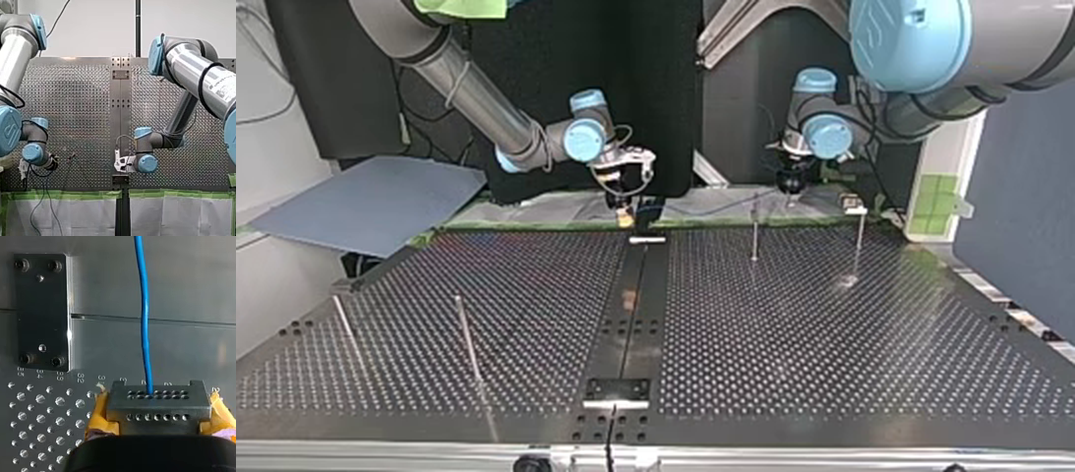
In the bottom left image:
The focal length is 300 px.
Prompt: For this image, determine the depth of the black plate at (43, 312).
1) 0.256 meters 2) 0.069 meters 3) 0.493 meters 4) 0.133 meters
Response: 1

